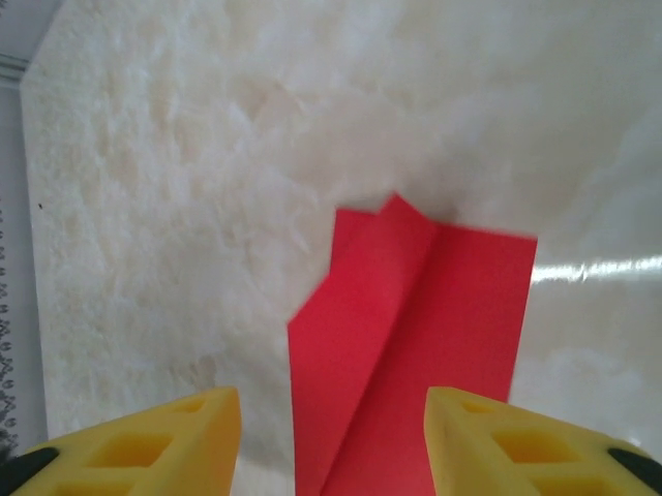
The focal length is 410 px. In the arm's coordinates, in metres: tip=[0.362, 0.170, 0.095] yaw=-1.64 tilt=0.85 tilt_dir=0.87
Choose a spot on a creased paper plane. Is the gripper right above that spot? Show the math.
Creased paper plane: pixel (414, 341)
Where the gripper would land: (478, 347)
Error right in the picture: about -0.028 m
Error up in the picture: about -0.001 m
Picture right, in the arm's axes = (cos(yaw), sin(yaw)) = (cos(-1.64), sin(-1.64)) = (-0.069, -0.998)
Picture up, in the arm's axes = (-sin(yaw), cos(yaw)) = (0.998, -0.069)
Move = error right * picture right + error up * picture up = -0.028 * (-0.069, -0.998) + (-0.001) * (0.998, -0.069) = (0.001, 0.028) m
Goal = tip + move = (0.362, 0.170) + (0.001, 0.028) = (0.363, 0.198) m
Distance to move = sqrt(0.001^2 + 0.028^2) = 0.028 m
Lined up (within 0.02 m)? 0.028 >= 0.02, so no
